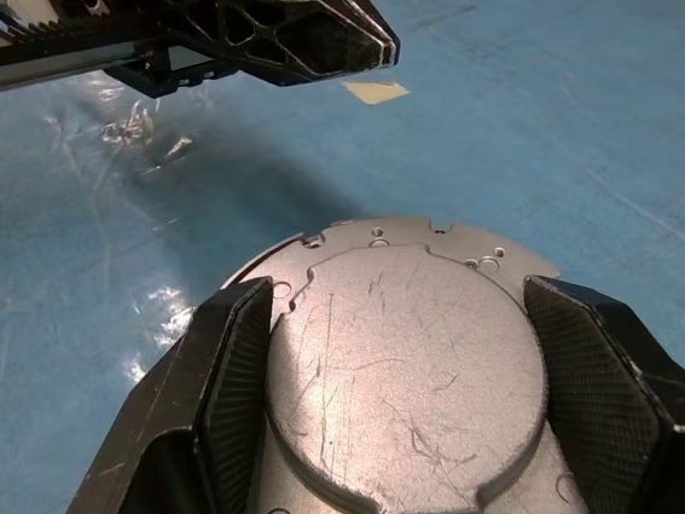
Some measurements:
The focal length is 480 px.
[request] What depth does the camera see the lid at 401,361 at?
1. 28 mm 2. 89 mm 3. 50 mm
[reply] 2
[request] What depth does the camera see point 320,155 at?
1. 222 mm 2. 380 mm 3. 130 mm
[reply] 1
[request] What depth does the camera see point 201,145 at?
1. 582 mm 2. 368 mm 3. 232 mm 4. 921 mm
[reply] 3
[request] What depth does the camera see point 331,506 at?
1. 324 mm 2. 670 mm 3. 157 mm 4. 76 mm
[reply] 4
[request] What depth does the camera see point 296,455 at?
1. 77 mm 2. 45 mm
[reply] 1
[request] What depth does the camera see point 319,69 at?
1. 49 mm 2. 516 mm 3. 107 mm 4. 235 mm
[reply] 3
[request] What is the true 3D distance from the lid at 401,361 to point 320,155?
1. 38 mm 2. 76 mm 3. 19 mm 4. 151 mm
[reply] 4
[request] Give the depth of point 515,265 relative to the camera.
1. 112 mm 2. 493 mm 3. 235 mm
[reply] 1
